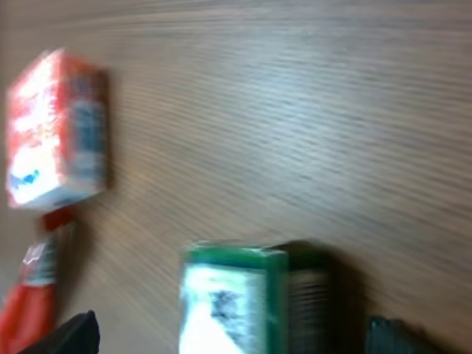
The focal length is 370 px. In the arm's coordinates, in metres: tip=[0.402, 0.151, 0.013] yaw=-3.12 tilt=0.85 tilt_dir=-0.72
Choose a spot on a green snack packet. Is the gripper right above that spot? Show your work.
Green snack packet: pixel (233, 276)
Spot straight below the gripper: (234, 331)
Error right in the image ~ 0.000 m
Error up in the image ~ 0.014 m
Image right, in the arm's axes = (cos(yaw), sin(yaw)) = (cos(-3.12), sin(-3.12)) = (-1.000, -0.022)
Image up, in the arm's axes = (-sin(yaw), cos(yaw)) = (0.022, -1.000)
Move = error right * image right + error up * image up = 0.000 * (-1.000, -0.022) + 0.014 * (0.022, -1.000) = (0.000, -0.014) m
New position = tip + move = (0.402, 0.151) + (0.000, -0.014) = (0.402, 0.137) m
Distance to move = sqrt(0.000**2 + (-0.014)**2) = 0.014 m
Lined up (within 0.02 m)? 0.014 < 0.02, so yes
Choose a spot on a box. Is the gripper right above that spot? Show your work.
Box: pixel (55, 129)
Spot straight below the gripper: (234, 331)
Error right in the image ~ -0.116 m
Error up in the image ~ 0.076 m
Image right, in the arm's axes = (cos(yaw), sin(yaw)) = (cos(-3.12), sin(-3.12)) = (-1.000, -0.022)
Image up, in the arm's axes = (-sin(yaw), cos(yaw)) = (0.022, -1.000)
Move = error right * image right + error up * image up = -0.116 * (-1.000, -0.022) + 0.076 * (0.022, -1.000) = (0.118, -0.073) m
New position = tip + move = (0.402, 0.151) + (0.118, -0.073) = (0.520, 0.078) m
Distance to move = sqrt(0.118**2 + (-0.073)**2) = 0.139 m
Lined up (within 0.02 m)? 0.139 >= 0.02, so no
